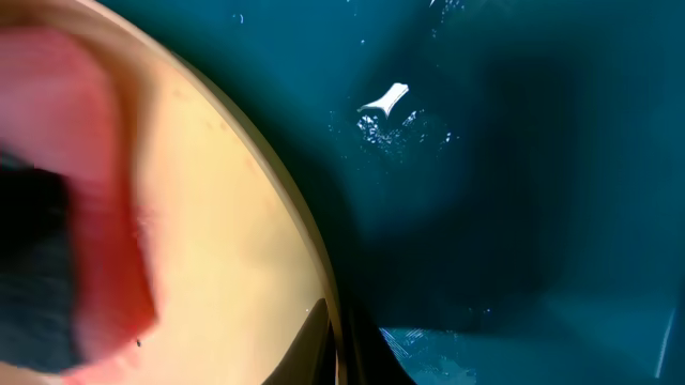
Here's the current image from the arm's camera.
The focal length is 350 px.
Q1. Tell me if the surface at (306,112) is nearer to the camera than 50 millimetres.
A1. No

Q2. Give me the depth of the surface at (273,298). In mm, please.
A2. About 102 millimetres.

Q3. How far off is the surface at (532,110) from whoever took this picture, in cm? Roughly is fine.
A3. Depth: 7 centimetres.

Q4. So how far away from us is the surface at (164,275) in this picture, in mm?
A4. About 111 millimetres.

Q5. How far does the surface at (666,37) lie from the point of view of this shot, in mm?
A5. Around 62 millimetres.

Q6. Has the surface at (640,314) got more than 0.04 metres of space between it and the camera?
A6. Yes

